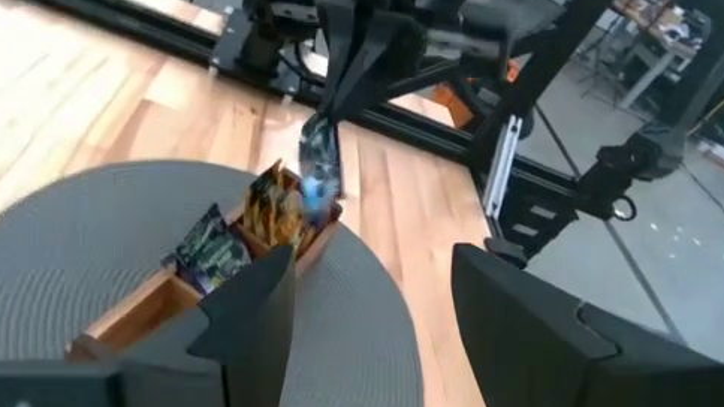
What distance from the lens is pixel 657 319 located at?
7.787ft

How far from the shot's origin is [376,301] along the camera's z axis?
0.479m

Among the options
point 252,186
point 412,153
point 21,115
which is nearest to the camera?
point 252,186

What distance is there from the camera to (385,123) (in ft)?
2.382

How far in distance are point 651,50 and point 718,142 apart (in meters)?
1.125

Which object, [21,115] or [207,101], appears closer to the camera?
[21,115]

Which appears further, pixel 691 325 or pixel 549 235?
pixel 691 325

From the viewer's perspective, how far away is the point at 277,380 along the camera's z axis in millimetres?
89

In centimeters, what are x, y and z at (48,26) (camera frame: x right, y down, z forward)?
(-38.5, -21.8, 55.9)

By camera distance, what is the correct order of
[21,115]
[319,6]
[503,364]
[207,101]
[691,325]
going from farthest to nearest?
[691,325] → [207,101] → [21,115] → [319,6] → [503,364]

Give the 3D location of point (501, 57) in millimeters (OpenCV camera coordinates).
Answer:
(90, -94, 313)

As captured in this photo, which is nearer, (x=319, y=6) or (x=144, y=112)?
(x=319, y=6)

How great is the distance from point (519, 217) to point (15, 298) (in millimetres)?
716

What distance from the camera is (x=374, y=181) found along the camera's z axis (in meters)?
0.634

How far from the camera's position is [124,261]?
0.384m

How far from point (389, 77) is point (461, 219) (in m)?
0.359

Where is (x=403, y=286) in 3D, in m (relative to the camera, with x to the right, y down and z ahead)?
(0.042, 0.087, 0.516)

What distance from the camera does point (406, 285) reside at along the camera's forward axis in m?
0.517

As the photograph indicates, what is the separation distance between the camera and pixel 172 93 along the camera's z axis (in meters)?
0.576

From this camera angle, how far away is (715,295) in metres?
2.830

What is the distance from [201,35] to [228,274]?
438 mm

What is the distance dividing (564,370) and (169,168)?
1.553 feet
